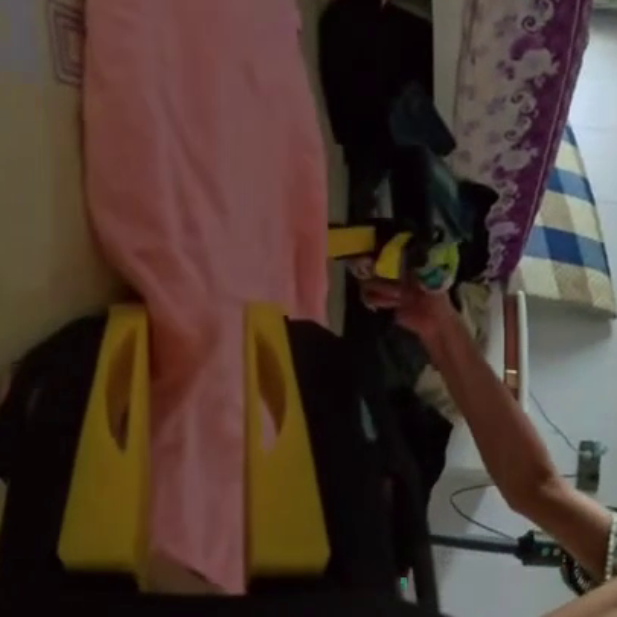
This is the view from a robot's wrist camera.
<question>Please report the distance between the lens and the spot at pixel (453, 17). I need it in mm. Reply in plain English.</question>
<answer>From the lens, the spot at pixel (453, 17) is about 868 mm away.</answer>
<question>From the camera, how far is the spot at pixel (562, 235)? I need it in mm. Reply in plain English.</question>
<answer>Seen from the camera, the spot at pixel (562, 235) lies at a depth of 2023 mm.</answer>
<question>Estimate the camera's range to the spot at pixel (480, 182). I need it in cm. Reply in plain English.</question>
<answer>From where the picture was taken, the spot at pixel (480, 182) is about 138.4 cm away.</answer>
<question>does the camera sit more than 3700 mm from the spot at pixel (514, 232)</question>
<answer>no</answer>
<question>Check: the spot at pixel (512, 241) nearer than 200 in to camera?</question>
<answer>yes</answer>
